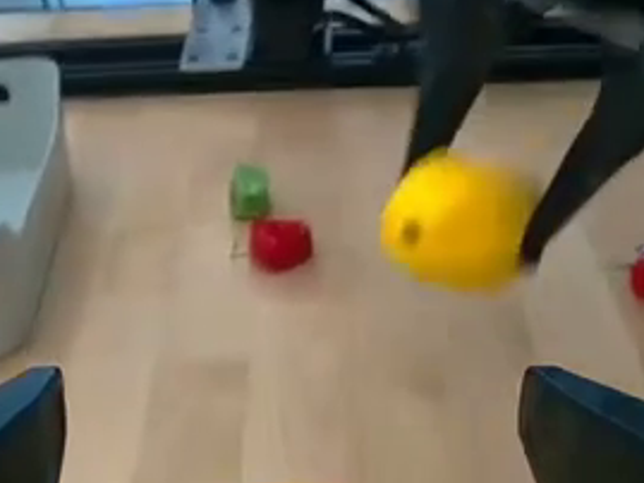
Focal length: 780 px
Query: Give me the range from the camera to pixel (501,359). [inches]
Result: around 15.3 in
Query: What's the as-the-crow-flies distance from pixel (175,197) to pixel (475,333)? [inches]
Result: around 8.4 in
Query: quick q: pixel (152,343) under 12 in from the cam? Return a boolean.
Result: false
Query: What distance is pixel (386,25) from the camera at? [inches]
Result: around 24.5 in
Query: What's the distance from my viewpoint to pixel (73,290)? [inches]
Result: around 16.9 in
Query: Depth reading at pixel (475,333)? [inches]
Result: around 15.9 in
